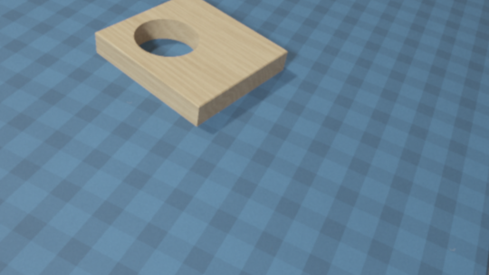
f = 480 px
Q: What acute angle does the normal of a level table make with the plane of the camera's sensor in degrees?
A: Approx. 45°
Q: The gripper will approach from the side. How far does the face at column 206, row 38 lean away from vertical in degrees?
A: Approx. 90°
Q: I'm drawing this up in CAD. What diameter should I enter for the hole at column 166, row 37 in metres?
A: Approx. 0.033m
